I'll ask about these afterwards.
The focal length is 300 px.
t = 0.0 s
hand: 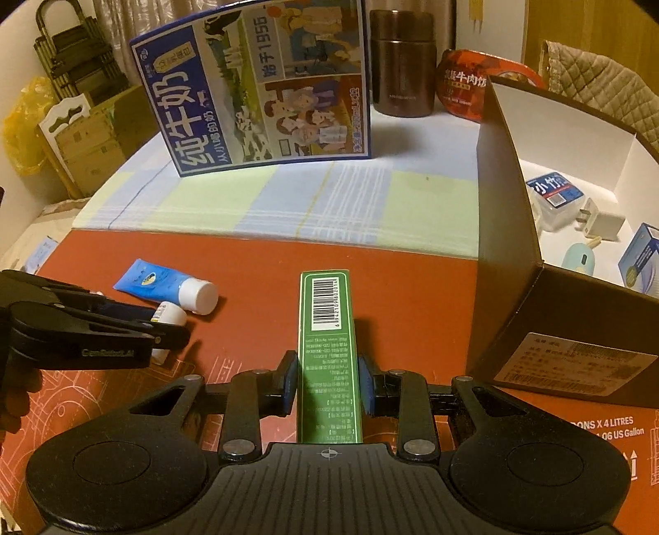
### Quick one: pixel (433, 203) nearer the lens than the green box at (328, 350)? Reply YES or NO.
NO

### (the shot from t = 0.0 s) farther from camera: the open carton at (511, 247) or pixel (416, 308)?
pixel (416, 308)

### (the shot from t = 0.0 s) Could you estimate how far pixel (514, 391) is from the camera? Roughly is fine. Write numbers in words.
eighteen centimetres

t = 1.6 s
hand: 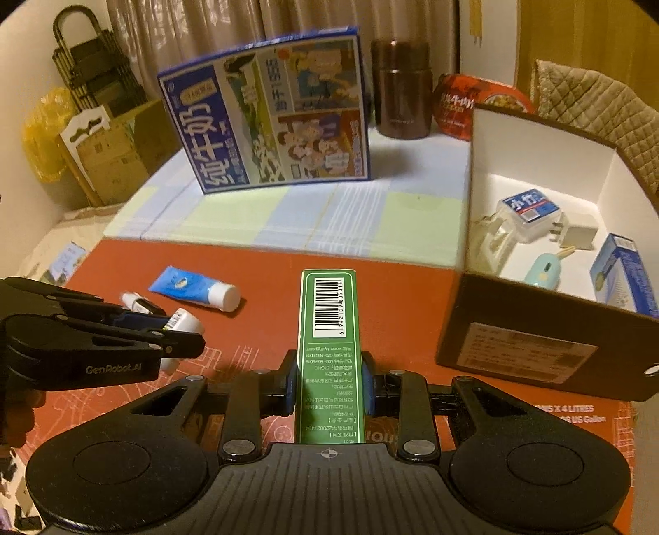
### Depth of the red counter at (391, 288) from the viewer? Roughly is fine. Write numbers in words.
thirty-one centimetres

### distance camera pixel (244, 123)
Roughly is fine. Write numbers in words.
thirty-seven centimetres

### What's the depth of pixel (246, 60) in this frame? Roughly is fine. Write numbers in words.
thirty centimetres

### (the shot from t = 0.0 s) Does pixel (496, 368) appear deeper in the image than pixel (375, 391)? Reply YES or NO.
YES

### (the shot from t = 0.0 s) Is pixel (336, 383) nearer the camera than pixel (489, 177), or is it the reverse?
pixel (336, 383)

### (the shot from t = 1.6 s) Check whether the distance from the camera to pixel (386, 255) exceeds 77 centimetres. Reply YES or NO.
NO

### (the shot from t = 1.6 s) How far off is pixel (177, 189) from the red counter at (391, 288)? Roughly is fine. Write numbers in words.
forty-four centimetres

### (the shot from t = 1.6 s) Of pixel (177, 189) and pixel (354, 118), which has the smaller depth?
pixel (354, 118)

